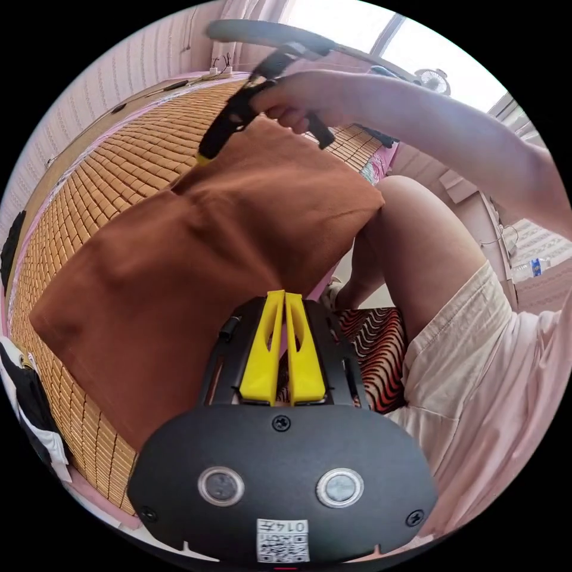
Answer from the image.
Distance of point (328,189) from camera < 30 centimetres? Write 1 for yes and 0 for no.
1

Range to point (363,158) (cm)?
Roughly 31.3 centimetres.

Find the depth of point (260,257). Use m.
Roughly 0.187 metres from the viewpoint.

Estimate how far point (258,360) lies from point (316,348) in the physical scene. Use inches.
My estimate is 1.1 inches.

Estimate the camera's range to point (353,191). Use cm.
Approximately 21.9 centimetres.

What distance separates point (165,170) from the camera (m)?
0.213 metres.

